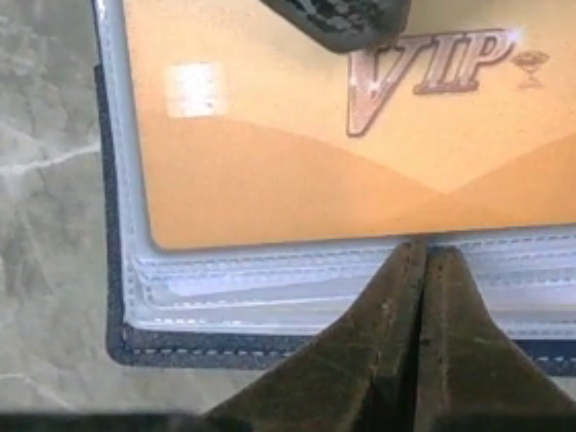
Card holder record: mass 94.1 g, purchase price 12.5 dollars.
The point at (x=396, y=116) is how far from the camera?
14 cm
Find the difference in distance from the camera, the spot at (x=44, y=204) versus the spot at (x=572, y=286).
3 cm
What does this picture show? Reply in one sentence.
An orange-gold card marked VIP sits in a clear plastic sleeve of a dark, stitched card holder on a grey marbled surface, with dark gripper parts reaching in from the top and bottom edges.
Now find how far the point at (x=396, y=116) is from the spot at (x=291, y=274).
3 cm
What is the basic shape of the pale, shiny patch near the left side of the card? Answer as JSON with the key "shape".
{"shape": "square"}
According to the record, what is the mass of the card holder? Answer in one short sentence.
The card holder's mass is 94.1 g.
